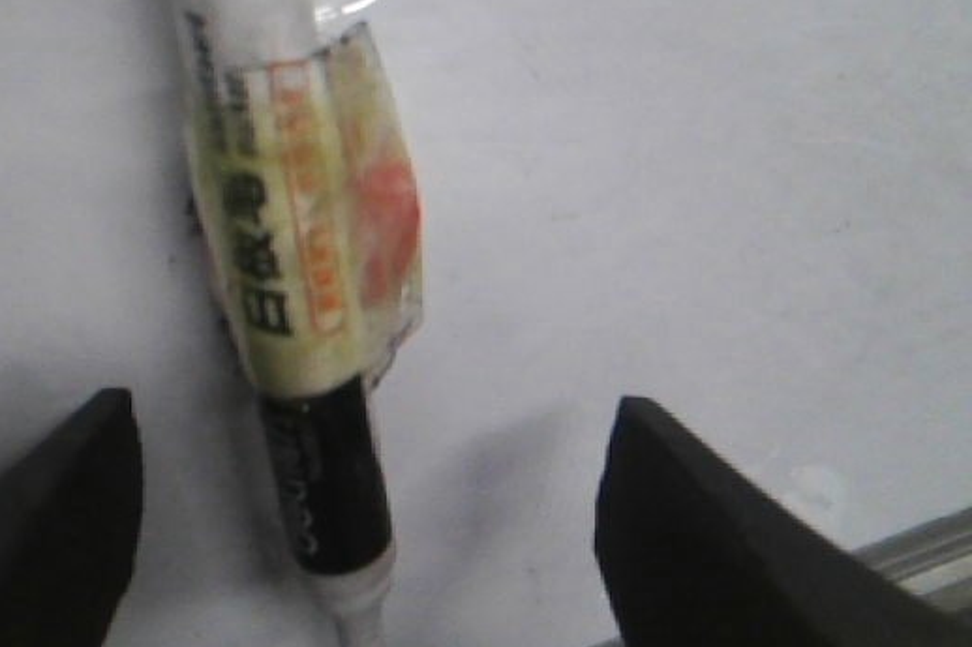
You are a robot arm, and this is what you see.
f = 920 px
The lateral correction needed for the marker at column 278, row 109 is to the left.
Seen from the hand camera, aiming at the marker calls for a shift up.
